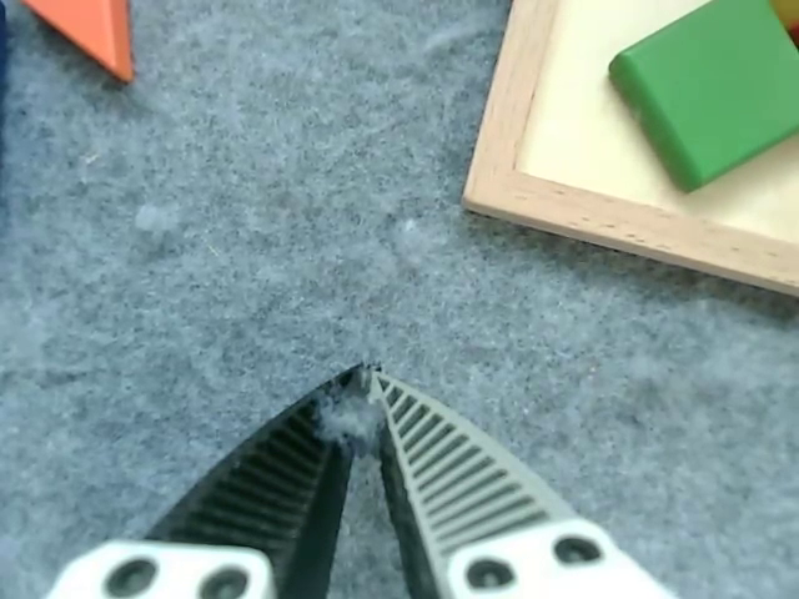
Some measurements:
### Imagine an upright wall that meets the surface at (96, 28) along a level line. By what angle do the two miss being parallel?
87°.

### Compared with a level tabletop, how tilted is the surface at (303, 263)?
0°.

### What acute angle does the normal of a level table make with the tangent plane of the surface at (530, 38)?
89°.

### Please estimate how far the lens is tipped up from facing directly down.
4°.

